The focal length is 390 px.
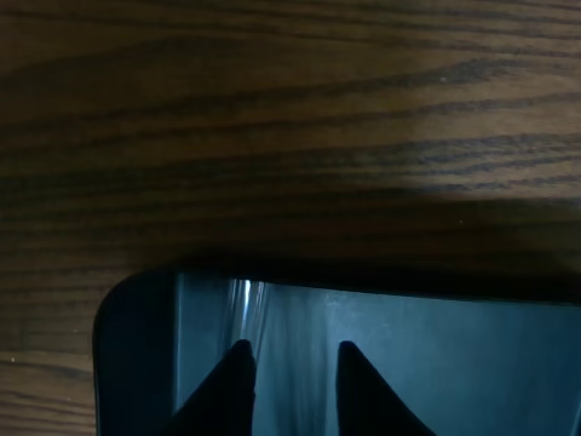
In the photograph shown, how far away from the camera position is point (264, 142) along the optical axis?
13.7 cm

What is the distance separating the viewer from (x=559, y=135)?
0.136m

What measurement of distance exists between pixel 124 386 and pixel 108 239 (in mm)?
53

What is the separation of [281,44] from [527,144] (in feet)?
0.303

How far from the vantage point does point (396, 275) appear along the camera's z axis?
14.6 cm

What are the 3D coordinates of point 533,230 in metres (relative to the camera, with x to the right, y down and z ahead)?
(0.089, 0.005, 0.142)

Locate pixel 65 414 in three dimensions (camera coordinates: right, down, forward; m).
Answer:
(-0.093, 0.082, 0.162)

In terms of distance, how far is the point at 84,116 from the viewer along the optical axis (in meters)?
0.136

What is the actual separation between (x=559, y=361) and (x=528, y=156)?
82 millimetres

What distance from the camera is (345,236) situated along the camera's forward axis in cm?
14.3

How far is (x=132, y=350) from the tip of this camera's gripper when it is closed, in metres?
0.056

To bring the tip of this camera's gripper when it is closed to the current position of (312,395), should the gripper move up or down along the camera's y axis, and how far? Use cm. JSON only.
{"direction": "down", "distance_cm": 3.4}

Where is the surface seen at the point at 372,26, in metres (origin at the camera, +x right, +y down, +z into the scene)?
(0.027, -0.064, 0.130)

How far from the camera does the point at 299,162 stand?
0.454 feet

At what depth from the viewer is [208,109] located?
0.135 meters

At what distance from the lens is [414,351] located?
15.2 cm

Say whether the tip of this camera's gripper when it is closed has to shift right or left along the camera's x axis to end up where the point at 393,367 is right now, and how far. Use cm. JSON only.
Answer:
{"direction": "right", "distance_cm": 4.0}

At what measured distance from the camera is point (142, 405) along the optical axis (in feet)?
0.424

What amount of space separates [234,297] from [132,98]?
78 mm

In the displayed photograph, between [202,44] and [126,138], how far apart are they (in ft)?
0.137

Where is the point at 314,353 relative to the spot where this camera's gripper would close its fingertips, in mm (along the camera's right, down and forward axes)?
(8, 16, 54)

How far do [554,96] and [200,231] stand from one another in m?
0.133
